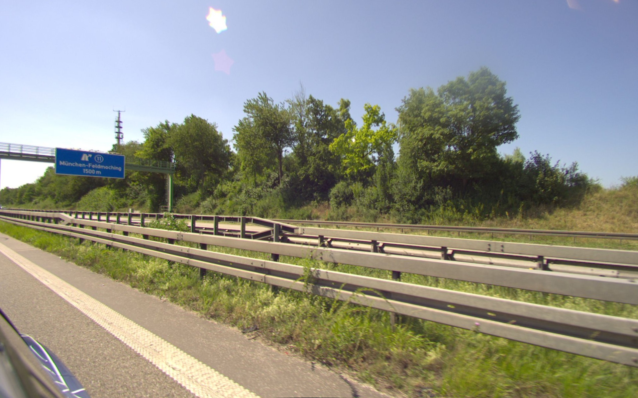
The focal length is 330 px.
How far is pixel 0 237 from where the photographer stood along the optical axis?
53.4ft

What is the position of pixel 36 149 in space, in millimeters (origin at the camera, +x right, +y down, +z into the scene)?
(-33967, -5798, 40594)

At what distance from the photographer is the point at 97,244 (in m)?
10.6

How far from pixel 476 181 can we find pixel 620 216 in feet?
30.5

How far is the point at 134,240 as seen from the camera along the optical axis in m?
11.3

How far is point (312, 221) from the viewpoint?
113 feet

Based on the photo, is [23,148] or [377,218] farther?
[23,148]

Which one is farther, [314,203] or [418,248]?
[314,203]

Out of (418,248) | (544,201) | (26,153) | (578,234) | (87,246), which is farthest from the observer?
(26,153)

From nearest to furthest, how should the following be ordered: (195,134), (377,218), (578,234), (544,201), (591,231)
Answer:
(578,234), (591,231), (544,201), (377,218), (195,134)

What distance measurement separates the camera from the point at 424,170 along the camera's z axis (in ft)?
88.9

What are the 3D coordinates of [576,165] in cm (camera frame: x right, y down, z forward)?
(2009, -244, 2536)

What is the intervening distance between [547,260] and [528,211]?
22.4 metres

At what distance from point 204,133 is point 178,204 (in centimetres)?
1232

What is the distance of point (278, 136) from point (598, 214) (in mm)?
30435

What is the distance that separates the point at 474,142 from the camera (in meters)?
24.7

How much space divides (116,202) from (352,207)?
61.7 m

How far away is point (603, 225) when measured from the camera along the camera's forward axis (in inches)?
819

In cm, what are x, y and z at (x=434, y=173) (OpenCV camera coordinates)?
(991, -192, 2726)

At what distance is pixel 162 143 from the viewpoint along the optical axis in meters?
60.6

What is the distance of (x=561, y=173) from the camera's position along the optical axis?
2325cm

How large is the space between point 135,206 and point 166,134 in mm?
18157

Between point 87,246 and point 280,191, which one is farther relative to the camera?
point 280,191
